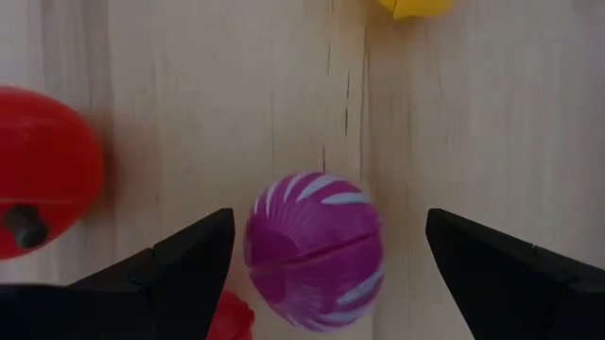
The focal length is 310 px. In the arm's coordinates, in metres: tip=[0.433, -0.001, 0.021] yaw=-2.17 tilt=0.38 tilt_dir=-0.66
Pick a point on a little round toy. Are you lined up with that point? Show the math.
Little round toy: pixel (312, 246)
Spot straight below the gripper: (333, 226)
Offset right in the picture ~ -0.009 m
Offset up in the picture ~ -0.003 m
Picture right, in the arm's axes = (cos(yaw), sin(yaw)) = (cos(-2.17), sin(-2.17)) = (-0.564, -0.826)
Picture up, in the arm's axes = (-sin(yaw), cos(yaw)) = (0.826, -0.564)
Move = offset right * picture right + offset up * picture up = -0.009 * (-0.564, -0.826) + (-0.003) * (0.826, -0.564) = (0.003, 0.009) m
Target = tip + move = (0.433, -0.001) + (0.003, 0.009) = (0.436, 0.008) m
Distance to move = sqrt(0.003**2 + 0.009**2) = 0.009 m
Lined up (within 0.02 m)? 0.009 < 0.02, so yes
